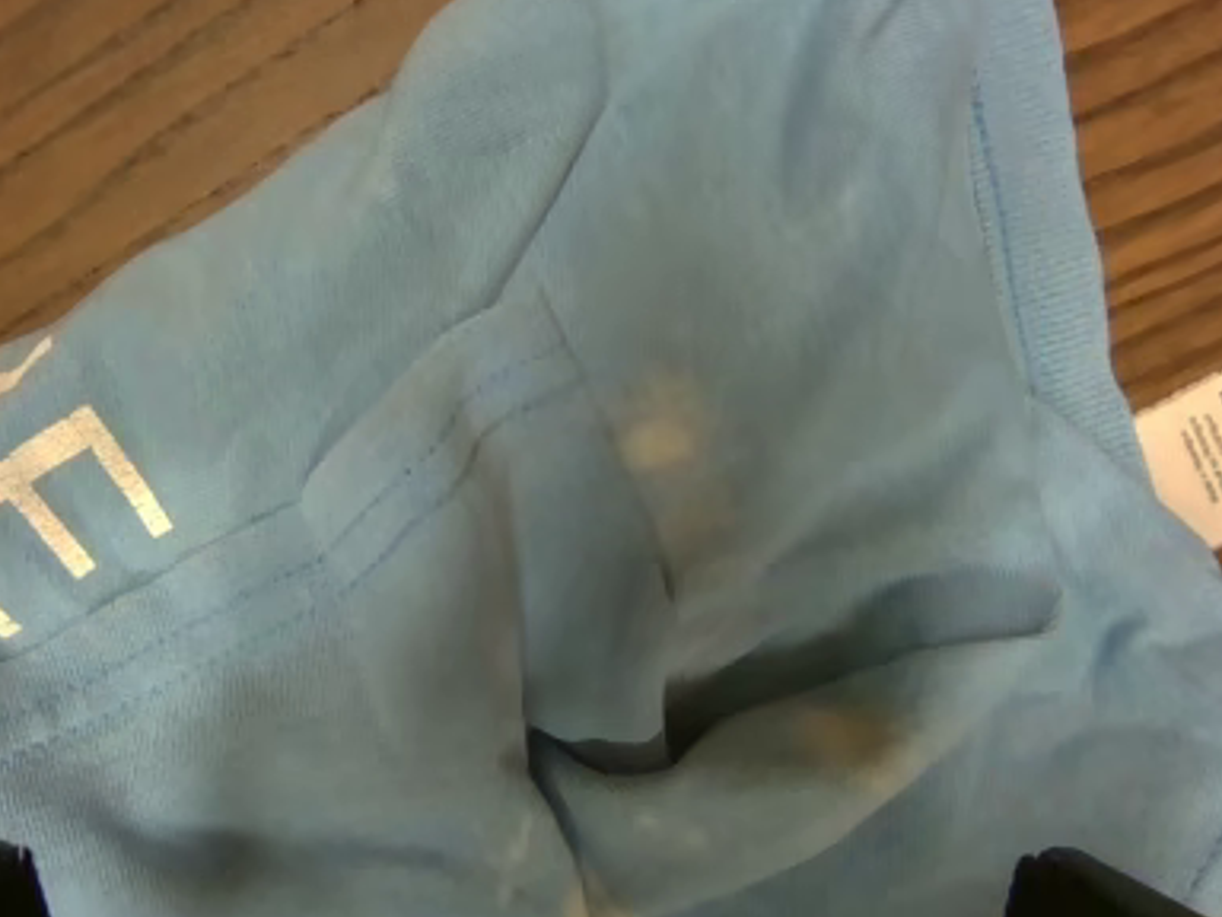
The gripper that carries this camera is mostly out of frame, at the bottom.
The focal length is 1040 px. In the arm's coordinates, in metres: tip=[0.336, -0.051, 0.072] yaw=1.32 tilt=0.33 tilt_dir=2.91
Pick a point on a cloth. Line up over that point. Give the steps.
Cloth: pixel (536, 593)
Going straight down, the gripper lands at: (526, 711)
Error right in the picture ~ 0.002 m
Error up in the picture ~ 0.018 m
Picture right, in the arm's axes = (cos(yaw), sin(yaw)) = (cos(1.32), sin(1.32)) = (0.248, 0.969)
Picture up, in the arm's axes = (-sin(yaw), cos(yaw)) = (-0.969, 0.248)
Move = error right * picture right + error up * picture up = 0.002 * (0.248, 0.969) + 0.018 * (-0.969, 0.248) = (-0.017, 0.006) m
Goal = tip + move = (0.336, -0.051) + (-0.017, 0.006) = (0.319, -0.045) m
Length of the move = sqrt((-0.017)**2 + 0.006**2) = 0.018 m
Lined up to begin with (within 0.02 m)? 0.018 < 0.02, so yes
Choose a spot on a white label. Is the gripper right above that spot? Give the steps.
White label: pixel (1214, 434)
Going straight down, the gripper lands at: (526, 711)
Error right in the picture ~ 0.113 m
Error up in the picture ~ 0.042 m
Picture right, in the arm's axes = (cos(yaw), sin(yaw)) = (cos(1.32), sin(1.32)) = (0.248, 0.969)
Picture up, in the arm's axes = (-sin(yaw), cos(yaw)) = (-0.969, 0.248)
Move = error right * picture right + error up * picture up = 0.113 * (0.248, 0.969) + 0.042 * (-0.969, 0.248) = (-0.013, 0.120) m
Goal = tip + move = (0.336, -0.051) + (-0.013, 0.120) = (0.323, 0.069) m
Length of the move = sqrt((-0.013)**2 + 0.120**2) = 0.121 m
Lined up (within 0.02 m)? 0.121 >= 0.02, so no
